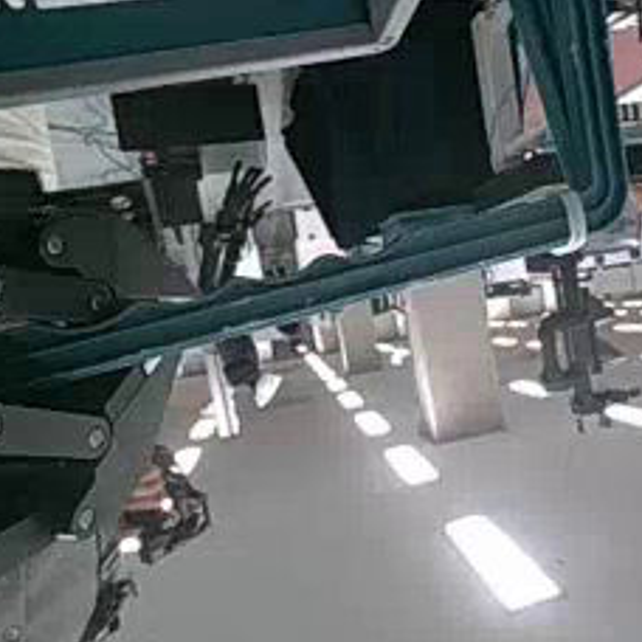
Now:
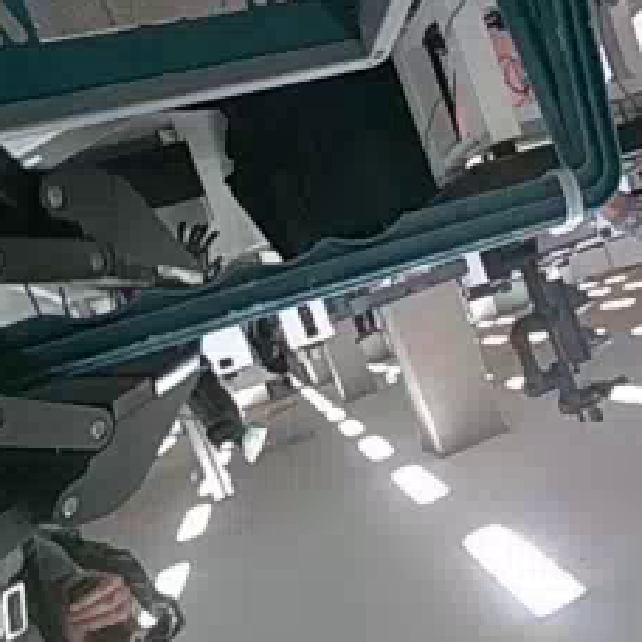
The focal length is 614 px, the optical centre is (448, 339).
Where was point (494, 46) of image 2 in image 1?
hidden
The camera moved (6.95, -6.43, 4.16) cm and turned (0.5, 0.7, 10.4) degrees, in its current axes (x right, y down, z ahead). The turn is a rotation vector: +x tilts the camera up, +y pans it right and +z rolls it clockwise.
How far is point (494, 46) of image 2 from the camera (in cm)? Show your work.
Same point in image 1: hidden, so can't triangulate
Estimated depth ≈ 192.3 cm
